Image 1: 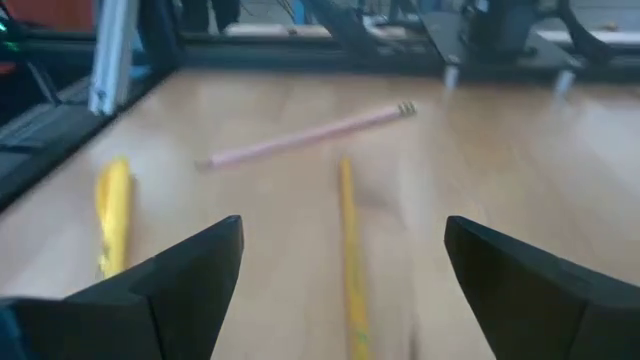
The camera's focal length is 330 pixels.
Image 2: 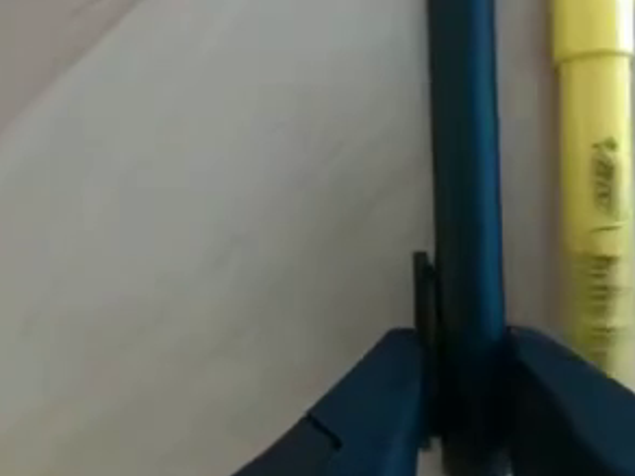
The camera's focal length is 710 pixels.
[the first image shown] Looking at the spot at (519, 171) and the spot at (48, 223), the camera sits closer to the spot at (48, 223).
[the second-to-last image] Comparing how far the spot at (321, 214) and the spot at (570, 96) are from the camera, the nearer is the spot at (321, 214).
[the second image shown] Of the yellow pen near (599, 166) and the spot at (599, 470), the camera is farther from the yellow pen near (599, 166).
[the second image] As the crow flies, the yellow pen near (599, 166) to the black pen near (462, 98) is 2.1 centimetres.
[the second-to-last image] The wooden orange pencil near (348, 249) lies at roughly 16.6 centimetres from the camera.
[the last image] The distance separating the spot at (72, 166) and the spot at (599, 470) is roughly 7.4 centimetres.
